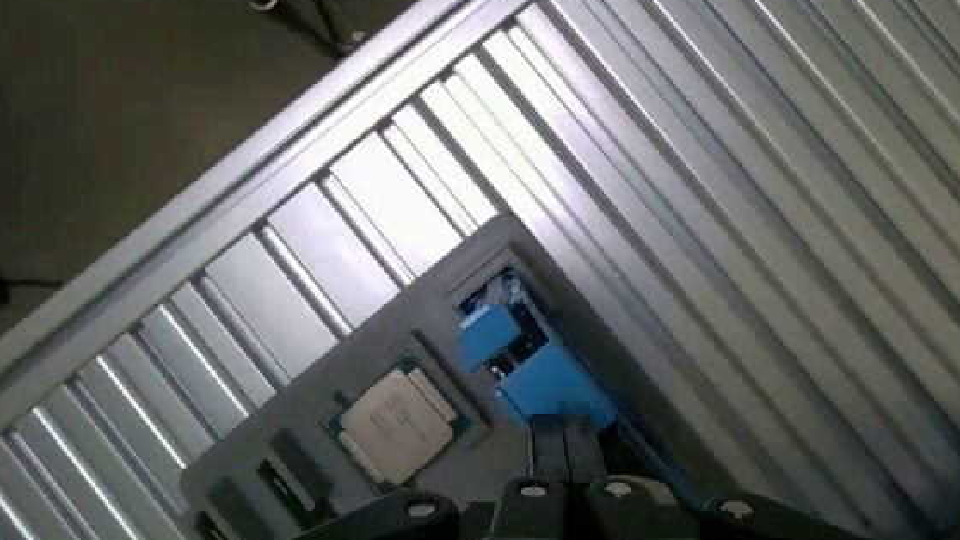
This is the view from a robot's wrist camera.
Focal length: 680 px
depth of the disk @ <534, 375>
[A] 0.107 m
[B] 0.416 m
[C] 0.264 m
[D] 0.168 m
D
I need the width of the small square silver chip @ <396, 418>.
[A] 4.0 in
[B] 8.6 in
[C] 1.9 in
C
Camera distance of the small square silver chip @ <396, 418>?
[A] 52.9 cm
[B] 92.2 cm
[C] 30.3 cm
C
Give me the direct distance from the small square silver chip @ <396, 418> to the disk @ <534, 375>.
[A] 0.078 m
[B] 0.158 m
B
